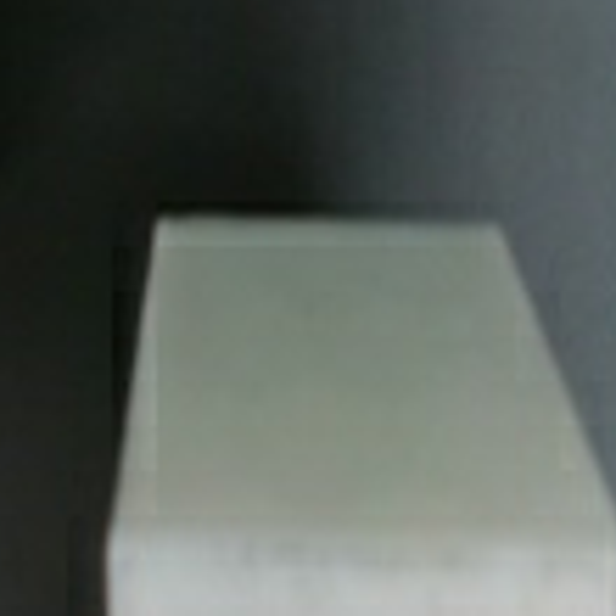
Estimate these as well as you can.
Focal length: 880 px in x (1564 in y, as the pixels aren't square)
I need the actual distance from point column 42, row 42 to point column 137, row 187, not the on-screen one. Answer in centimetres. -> 1.4
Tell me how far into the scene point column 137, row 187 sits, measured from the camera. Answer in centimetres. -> 10.3
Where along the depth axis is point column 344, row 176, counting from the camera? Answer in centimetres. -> 10.4
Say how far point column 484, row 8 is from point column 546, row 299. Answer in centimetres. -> 2.2
